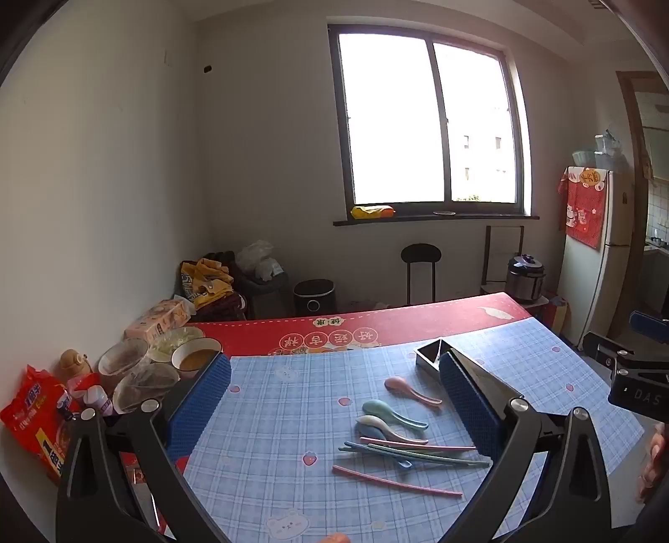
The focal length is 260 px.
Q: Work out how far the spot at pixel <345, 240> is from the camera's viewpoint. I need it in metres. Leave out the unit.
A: 1.50
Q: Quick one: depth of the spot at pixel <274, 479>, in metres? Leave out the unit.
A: 0.33
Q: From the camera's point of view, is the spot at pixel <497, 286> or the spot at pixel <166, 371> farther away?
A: spot at pixel <497, 286>
